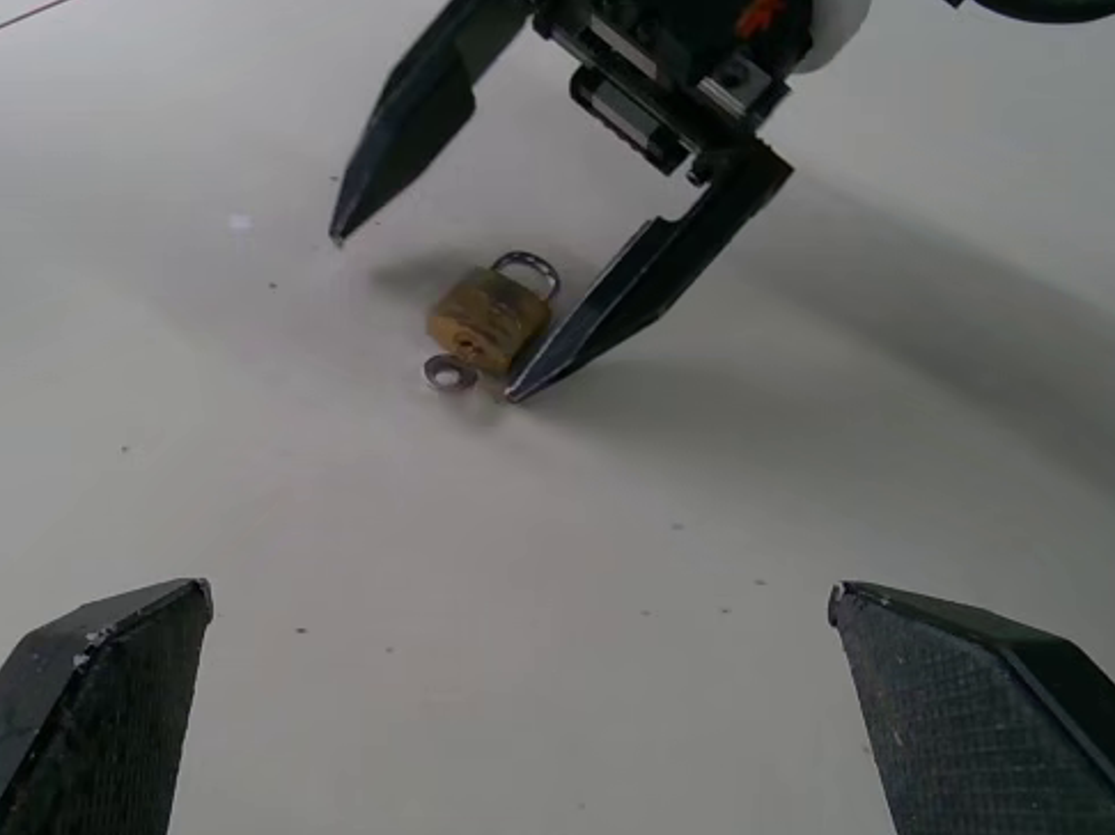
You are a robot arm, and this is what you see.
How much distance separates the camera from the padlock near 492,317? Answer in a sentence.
The padlock near 492,317 is at a depth of 0.223 meters.

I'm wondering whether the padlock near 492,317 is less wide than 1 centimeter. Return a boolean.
false

